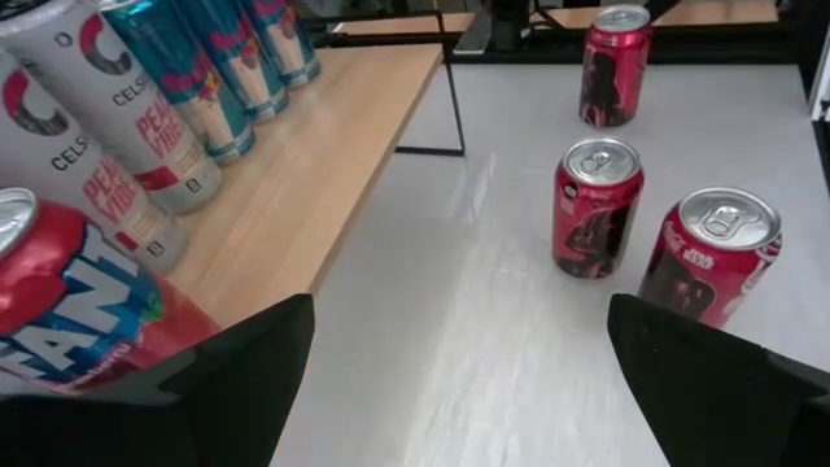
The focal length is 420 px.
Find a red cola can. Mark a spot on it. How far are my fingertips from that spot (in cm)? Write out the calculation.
Where the fingertips would meet: at (457, 311), depth: about 11.0 cm
Red cola can: at (617, 39), depth: about 42.5 cm
Ahead = object depth - fingertip depth = 42.5 - 11.0 = 31.5 cm
Right of the fingertips: about 19.3 cm
Down from the fingertips: about -22.1 cm
Total distance = sqrt(ahead^2 + right^2 + down^2) = sqrt(31.5^2 + 19.3^2 + (-22.1)^2) = 43.0 cm
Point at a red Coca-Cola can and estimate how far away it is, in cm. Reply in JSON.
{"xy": [719, 239], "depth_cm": 25.3}
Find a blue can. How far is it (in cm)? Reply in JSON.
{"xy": [145, 20], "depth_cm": 27.5}
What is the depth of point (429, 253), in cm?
44.7
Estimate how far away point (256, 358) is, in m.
0.077
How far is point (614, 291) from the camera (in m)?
0.375
